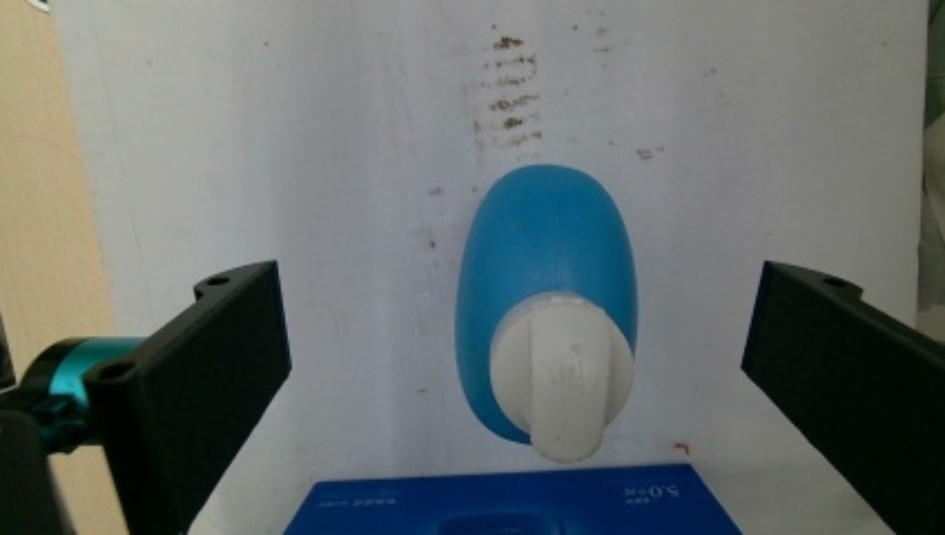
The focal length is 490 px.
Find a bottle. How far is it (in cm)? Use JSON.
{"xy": [547, 324], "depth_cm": 10.6}
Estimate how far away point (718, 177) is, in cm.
28.6
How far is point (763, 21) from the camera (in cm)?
27.4
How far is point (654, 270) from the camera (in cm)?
29.5
